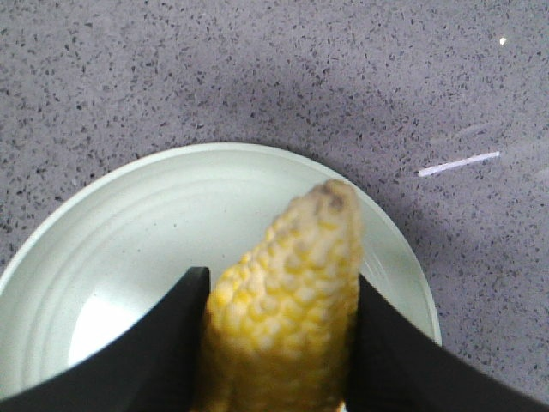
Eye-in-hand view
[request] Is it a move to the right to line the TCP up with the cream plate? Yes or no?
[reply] No.
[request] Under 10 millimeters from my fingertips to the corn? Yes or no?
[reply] No.
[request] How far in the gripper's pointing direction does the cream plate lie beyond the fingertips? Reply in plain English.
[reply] Ignoring sideways offset, the cream plate is ahead of the fingertips along the approach axis by 76 millimeters.
